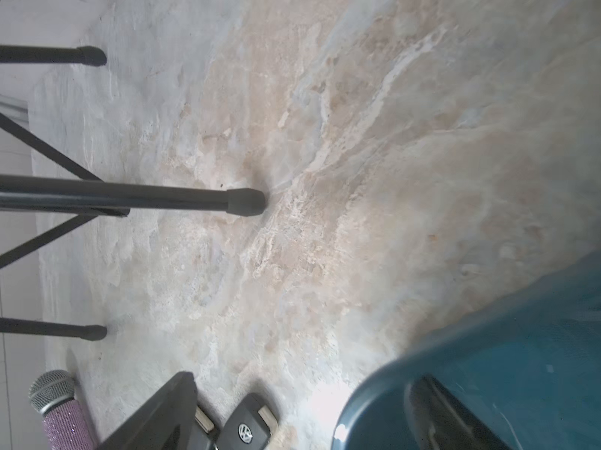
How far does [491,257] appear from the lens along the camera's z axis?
117 millimetres

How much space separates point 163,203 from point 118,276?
0.246 meters

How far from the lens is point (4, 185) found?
11.5cm

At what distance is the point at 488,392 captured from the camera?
0.112 meters

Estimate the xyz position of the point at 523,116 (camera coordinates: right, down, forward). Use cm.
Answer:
(9.7, -4.4, 11.0)

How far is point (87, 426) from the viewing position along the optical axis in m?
0.385

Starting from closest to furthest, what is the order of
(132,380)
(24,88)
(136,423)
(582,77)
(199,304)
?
(136,423) → (582,77) → (199,304) → (132,380) → (24,88)

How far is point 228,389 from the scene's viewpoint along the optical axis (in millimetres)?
221

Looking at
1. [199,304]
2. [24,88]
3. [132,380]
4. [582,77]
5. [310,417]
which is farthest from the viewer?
[24,88]

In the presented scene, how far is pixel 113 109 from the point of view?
318 mm

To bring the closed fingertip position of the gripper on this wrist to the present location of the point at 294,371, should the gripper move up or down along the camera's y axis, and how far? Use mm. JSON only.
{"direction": "down", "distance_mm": 46}

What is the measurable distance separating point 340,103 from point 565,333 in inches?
5.83

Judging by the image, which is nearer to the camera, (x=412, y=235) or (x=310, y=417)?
(x=412, y=235)

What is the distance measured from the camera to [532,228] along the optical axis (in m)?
0.108

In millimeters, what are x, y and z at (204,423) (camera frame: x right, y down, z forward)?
(-83, 162, 215)

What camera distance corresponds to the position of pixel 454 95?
12.3cm

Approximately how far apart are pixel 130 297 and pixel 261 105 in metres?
0.277

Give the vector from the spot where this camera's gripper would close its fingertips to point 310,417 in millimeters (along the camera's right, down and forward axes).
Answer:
(6, 74, 81)

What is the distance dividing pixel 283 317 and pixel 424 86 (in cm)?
16.1

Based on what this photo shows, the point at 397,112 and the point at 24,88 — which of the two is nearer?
the point at 397,112

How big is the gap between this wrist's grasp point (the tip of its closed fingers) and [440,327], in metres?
0.080

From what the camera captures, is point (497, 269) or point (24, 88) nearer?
point (497, 269)

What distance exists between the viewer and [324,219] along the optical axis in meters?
0.164

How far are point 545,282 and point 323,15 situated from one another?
176mm

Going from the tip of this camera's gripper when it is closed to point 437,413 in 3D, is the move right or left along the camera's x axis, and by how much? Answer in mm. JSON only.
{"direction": "right", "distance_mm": 40}

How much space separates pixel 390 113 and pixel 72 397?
1.899 ft

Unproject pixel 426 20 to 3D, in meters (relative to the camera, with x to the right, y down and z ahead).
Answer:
(0.063, -0.095, 0.129)
